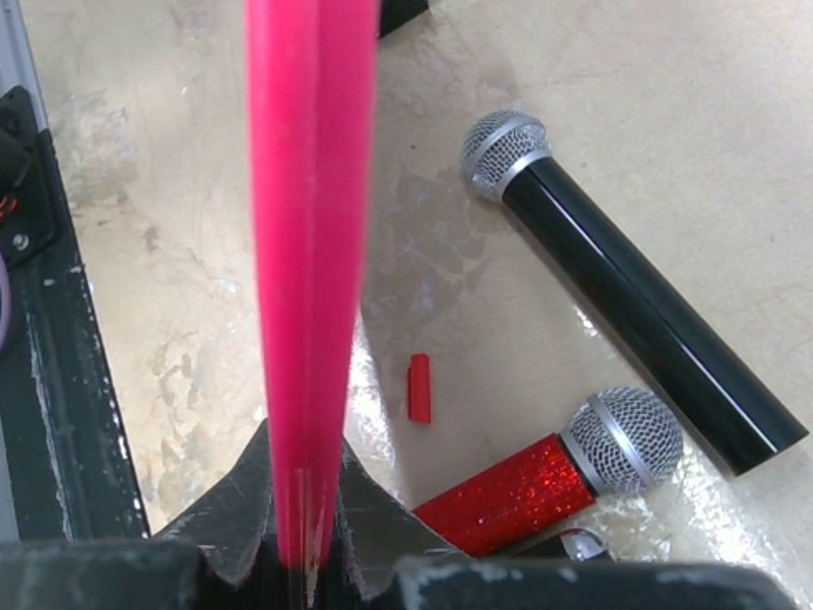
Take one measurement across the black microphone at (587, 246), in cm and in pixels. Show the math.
True size ≈ 22.3 cm
Opposite edges: (479, 121), (769, 457)
Size in pixels = √((769 − 479)² + (457 − 121)²) = 444 px
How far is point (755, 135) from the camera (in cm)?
34.2
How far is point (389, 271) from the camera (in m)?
0.419
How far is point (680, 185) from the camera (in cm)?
35.3
